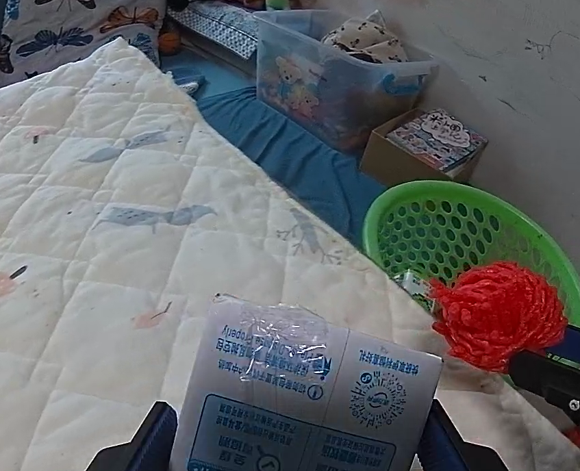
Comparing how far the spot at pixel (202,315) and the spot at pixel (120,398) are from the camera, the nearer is the spot at pixel (120,398).
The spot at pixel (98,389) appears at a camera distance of 0.20 m.
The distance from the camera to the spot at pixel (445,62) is 0.98 m.
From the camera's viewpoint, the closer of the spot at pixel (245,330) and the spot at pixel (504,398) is the spot at pixel (245,330).
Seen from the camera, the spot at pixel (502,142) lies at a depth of 0.94 m.
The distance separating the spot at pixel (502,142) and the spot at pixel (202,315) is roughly 0.95 m.
